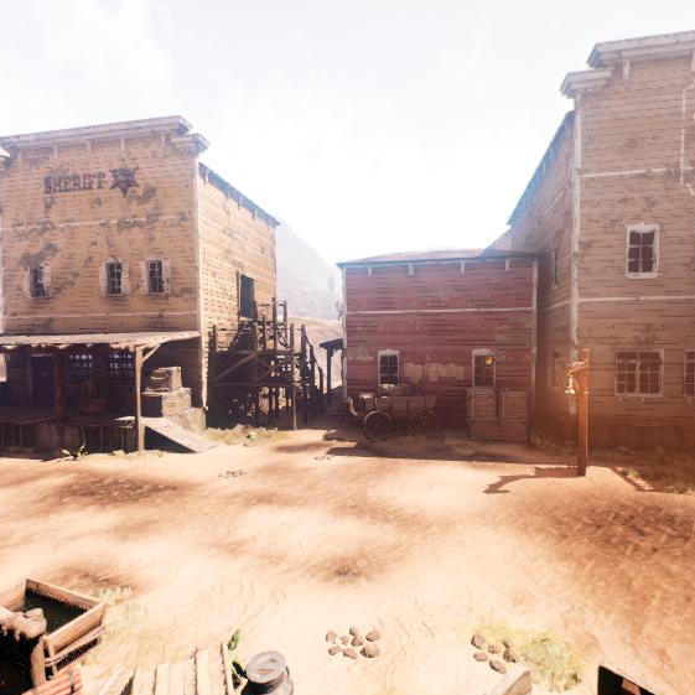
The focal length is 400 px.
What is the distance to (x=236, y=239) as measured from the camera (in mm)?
20129

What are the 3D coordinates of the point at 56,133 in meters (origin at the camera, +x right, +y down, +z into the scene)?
(-12.48, -9.15, 18.23)

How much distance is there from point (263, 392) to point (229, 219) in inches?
360

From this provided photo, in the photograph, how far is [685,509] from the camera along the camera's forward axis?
7974 millimetres

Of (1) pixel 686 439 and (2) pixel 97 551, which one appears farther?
(1) pixel 686 439

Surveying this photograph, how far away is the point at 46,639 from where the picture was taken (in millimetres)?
4124

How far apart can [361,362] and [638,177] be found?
1173 centimetres

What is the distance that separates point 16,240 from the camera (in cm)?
1913

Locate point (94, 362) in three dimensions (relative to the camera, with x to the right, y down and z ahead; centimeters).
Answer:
(-1120, 73, 1823)

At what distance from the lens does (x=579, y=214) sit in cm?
1285

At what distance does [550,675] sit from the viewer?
3.87m

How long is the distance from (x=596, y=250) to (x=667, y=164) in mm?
3279

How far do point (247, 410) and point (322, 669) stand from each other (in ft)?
57.9

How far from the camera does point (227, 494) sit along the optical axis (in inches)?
374

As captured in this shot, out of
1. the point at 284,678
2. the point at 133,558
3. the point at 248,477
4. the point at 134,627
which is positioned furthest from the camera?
the point at 248,477

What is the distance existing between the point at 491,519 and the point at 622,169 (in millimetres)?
11964

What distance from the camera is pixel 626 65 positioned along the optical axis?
12.5m

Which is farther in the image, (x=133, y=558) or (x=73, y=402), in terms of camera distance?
(x=73, y=402)

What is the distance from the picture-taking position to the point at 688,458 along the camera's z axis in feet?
36.7

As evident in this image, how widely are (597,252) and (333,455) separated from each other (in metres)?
10.9

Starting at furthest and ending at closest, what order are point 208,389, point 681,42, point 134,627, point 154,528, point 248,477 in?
point 208,389 > point 681,42 > point 248,477 > point 154,528 > point 134,627

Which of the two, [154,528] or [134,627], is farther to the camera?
[154,528]

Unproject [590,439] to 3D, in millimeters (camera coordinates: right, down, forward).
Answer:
(8217, 3126, 12847)
